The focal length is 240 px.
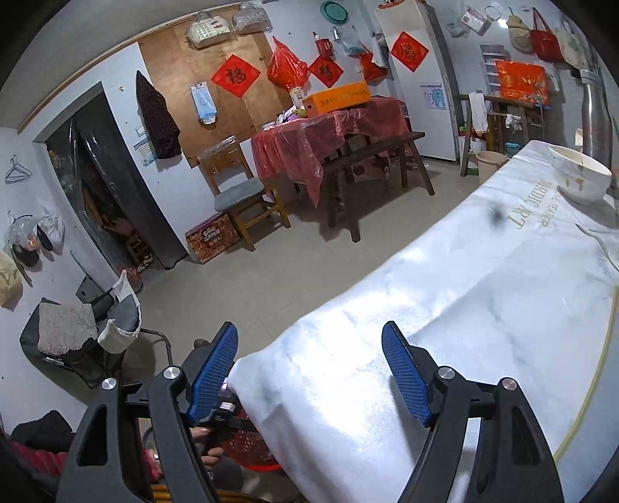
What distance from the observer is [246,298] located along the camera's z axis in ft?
4.598

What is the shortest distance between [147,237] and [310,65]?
234.9 cm

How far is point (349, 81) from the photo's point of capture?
2.077 metres

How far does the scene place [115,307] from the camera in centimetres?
103.3

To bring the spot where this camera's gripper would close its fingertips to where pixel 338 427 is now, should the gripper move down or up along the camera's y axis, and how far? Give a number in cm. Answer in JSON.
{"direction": "down", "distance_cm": 6.0}

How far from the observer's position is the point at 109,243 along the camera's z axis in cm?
192.8

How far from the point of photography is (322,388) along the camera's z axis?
13.9 cm

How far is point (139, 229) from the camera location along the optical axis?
1.799 metres

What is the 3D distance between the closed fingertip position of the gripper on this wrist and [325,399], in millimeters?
50

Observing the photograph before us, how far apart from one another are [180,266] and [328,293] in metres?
1.646

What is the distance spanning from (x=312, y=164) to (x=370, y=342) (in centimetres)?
122.7

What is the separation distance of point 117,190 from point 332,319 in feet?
7.428

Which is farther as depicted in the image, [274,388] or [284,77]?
[284,77]

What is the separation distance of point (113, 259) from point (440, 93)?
3565 mm

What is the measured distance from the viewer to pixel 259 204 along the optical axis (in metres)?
2.106

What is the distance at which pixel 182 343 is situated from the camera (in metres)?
1.270

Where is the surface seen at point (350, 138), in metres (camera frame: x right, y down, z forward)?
(0.250, -0.803, 1.367)

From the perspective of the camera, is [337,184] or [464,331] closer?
[464,331]

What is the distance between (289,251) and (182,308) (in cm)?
90.0

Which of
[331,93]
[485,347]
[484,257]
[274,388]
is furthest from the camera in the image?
[331,93]

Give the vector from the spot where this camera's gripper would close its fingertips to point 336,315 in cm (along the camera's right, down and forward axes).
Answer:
(1.9, 0.4, 5.6)

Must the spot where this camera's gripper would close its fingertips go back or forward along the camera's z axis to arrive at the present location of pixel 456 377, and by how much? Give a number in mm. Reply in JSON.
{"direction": "back", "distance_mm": 60}

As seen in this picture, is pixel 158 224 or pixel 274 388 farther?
pixel 158 224

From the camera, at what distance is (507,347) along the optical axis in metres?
0.113

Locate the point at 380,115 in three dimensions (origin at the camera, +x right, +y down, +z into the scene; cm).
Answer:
(47.3, -101.5, 135.4)

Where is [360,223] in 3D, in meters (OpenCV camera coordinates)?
(0.346, -0.278, 1.630)

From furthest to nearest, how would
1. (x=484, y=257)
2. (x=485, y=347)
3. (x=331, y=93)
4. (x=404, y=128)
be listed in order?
(x=404, y=128) → (x=331, y=93) → (x=484, y=257) → (x=485, y=347)
